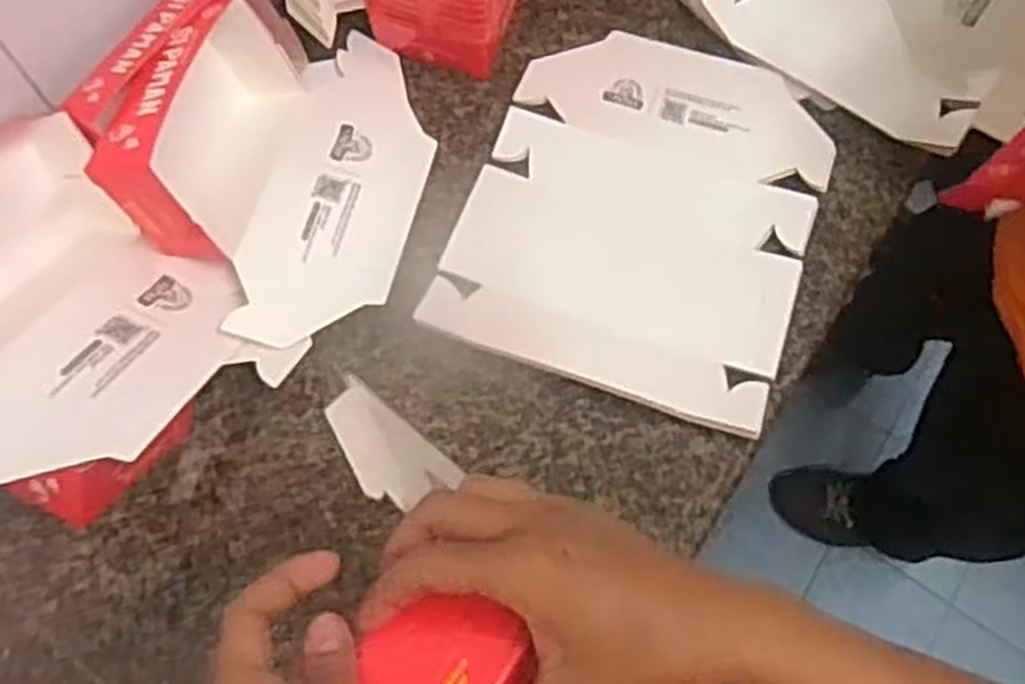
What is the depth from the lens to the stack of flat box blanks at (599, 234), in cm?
82.5
